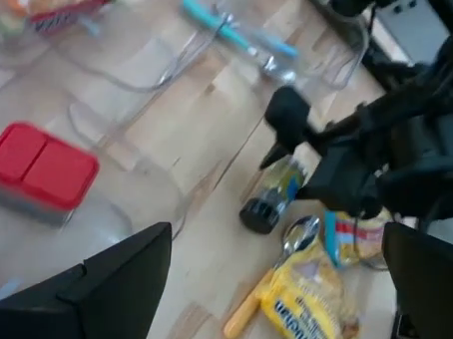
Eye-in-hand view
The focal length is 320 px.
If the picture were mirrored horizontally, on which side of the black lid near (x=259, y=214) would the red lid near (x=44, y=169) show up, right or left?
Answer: Right
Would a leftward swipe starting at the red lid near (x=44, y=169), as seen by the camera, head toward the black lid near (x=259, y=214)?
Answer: No
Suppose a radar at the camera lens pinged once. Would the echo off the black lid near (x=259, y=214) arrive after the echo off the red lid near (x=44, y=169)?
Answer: Yes
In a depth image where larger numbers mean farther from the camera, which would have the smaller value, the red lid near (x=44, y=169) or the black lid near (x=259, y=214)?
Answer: The red lid
